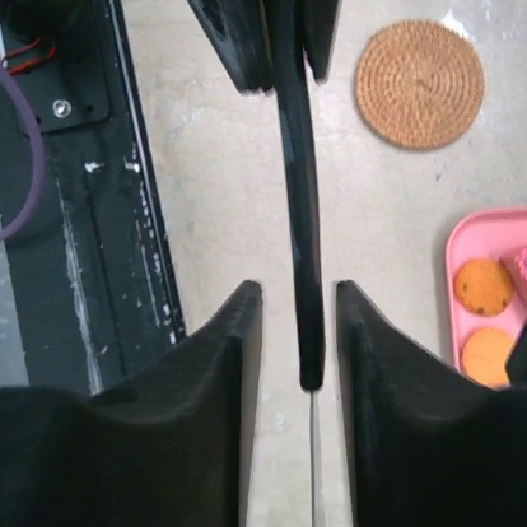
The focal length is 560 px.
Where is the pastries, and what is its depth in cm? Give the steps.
Pixel: (485, 285)
Edge pixels: (462, 265), (505, 308)
Span in pixels = √((505 - 462)² + (308 - 265)²) = 61 px
True span ≈ 4.4 cm
Depth = focal length · true span / span in pixels = 560 · 4.4 / 61 = 40.4 cm
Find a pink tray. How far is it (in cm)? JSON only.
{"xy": [470, 238], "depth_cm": 41.1}
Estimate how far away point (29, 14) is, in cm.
38.3
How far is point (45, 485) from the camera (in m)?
0.038
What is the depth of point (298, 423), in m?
0.404
